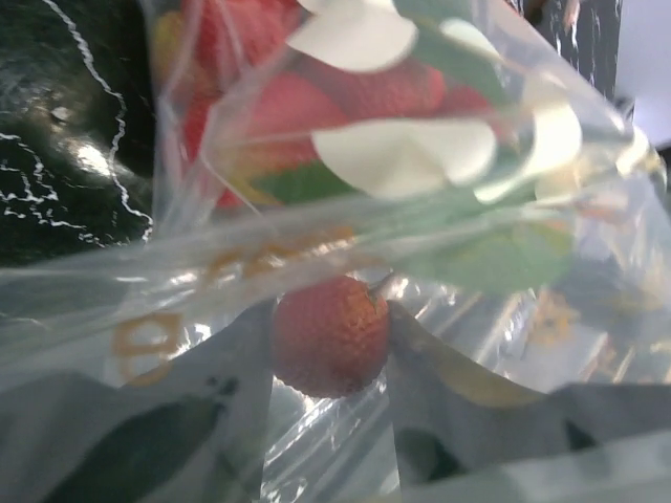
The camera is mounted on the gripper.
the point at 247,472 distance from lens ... 0.080 m.
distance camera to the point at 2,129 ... 0.136 m.
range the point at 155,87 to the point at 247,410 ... 0.140 m.
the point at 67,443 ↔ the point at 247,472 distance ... 0.055 m.
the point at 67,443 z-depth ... 0.033 m.
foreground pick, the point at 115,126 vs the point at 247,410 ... The point at 247,410.
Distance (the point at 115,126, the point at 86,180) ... 0.024 m.
